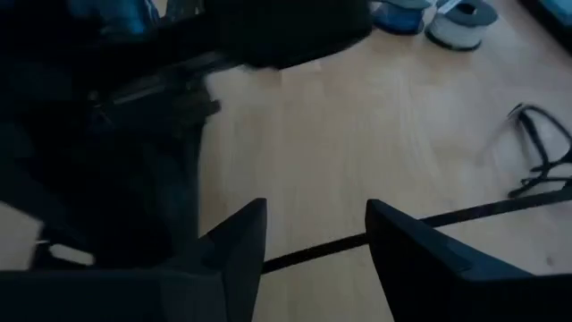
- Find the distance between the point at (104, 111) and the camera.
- 84 mm
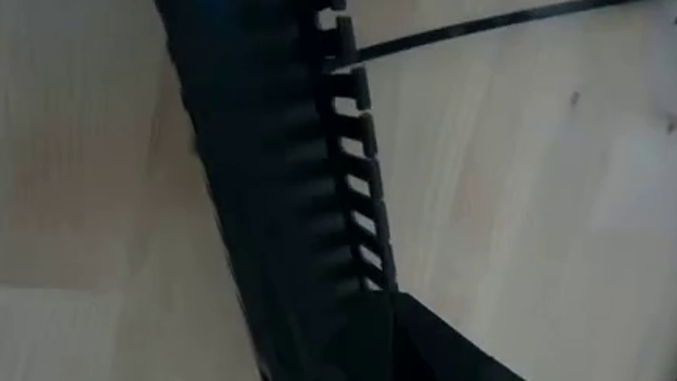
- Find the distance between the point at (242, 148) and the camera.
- 140 mm
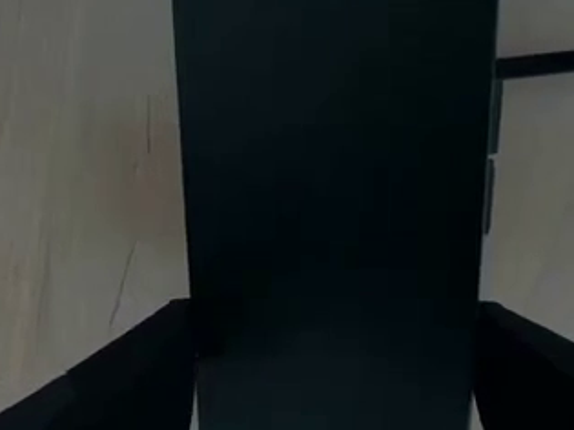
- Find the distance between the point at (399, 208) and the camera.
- 87 mm
